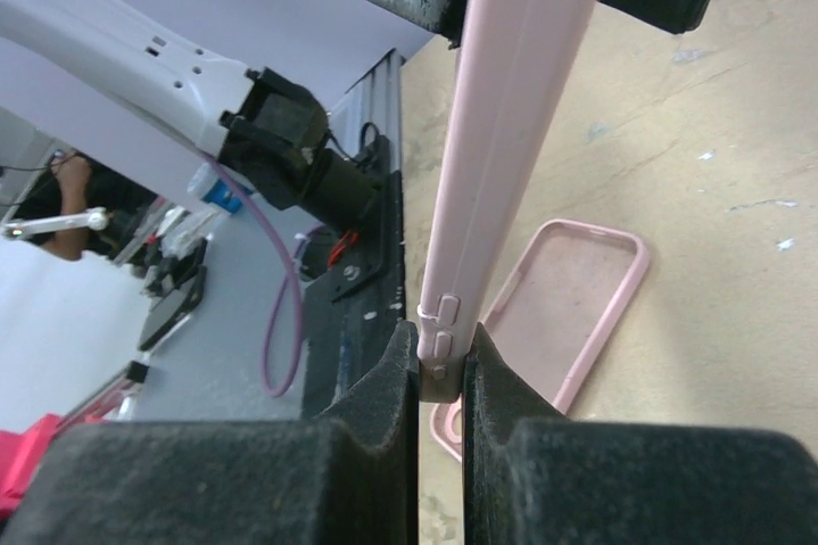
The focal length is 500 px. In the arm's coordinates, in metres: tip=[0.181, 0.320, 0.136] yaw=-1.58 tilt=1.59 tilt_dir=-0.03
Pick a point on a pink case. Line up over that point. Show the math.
Pink case: pixel (509, 135)
Going straight down, the gripper lands at: (621, 448)
Offset right in the picture ≈ 0.062 m (measured parallel to the ground, though from here the point appears left of the landing spot)
Offset up in the picture ≈ -0.025 m (measured parallel to the ground, though from here the point appears above the landing spot)
Picture right, in the arm's axes = (cos(yaw), sin(yaw)) = (cos(-1.58), sin(-1.58)) = (-0.009, -1.000)
Picture up, in the arm's axes = (-sin(yaw), cos(yaw)) = (1.000, -0.009)
Move = offset right · picture right + offset up · picture up = 0.062 · (-0.009, -1.000) + (-0.025) · (1.000, -0.009) = (-0.026, -0.062) m
Goal = tip + move = (0.181, 0.320) + (-0.026, -0.062) = (0.155, 0.258) m
Length of the move = √((-0.026)² + (-0.062)²) = 0.067 m
Already lined up (within 0.02 m)? 0.067 ≥ 0.02, so no
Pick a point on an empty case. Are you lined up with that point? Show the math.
Empty case: pixel (566, 300)
Going straight down, the gripper lands at: (621, 448)
Offset right in the picture ≈ -0.012 m
Offset up in the picture ≈ 0.087 m
Picture right, in the arm's axes = (cos(yaw), sin(yaw)) = (cos(-1.58), sin(-1.58)) = (-0.009, -1.000)
Picture up, in the arm's axes = (-sin(yaw), cos(yaw)) = (1.000, -0.009)
Move = offset right · picture right + offset up · picture up = -0.012 · (-0.009, -1.000) + 0.087 · (1.000, -0.009) = (0.087, 0.011) m
Goal = tip + move = (0.181, 0.320) + (0.087, 0.011) = (0.268, 0.331) m
Length of the move = √(0.087² + 0.011²) = 0.088 m
Lined up (within 0.02 m)? 0.088 ≥ 0.02, so no
